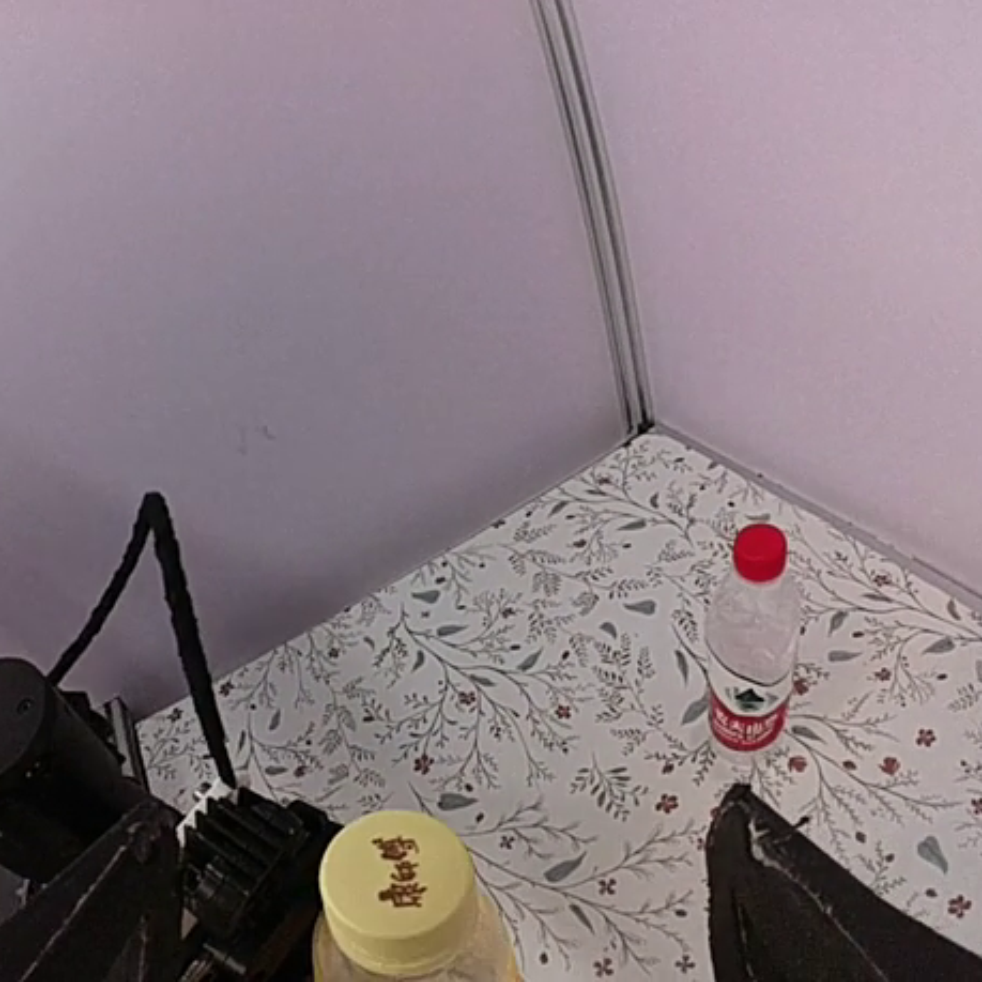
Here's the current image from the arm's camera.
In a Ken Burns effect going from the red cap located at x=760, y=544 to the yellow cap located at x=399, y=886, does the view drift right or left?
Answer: Left.
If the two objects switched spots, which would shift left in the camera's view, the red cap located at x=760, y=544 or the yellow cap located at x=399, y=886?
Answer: The red cap.
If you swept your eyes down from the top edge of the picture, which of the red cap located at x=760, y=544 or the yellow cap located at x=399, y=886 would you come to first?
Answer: The red cap.
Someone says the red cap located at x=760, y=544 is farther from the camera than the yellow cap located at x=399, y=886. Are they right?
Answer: Yes.
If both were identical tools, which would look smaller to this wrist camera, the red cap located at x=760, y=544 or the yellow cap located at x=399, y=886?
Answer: The red cap.
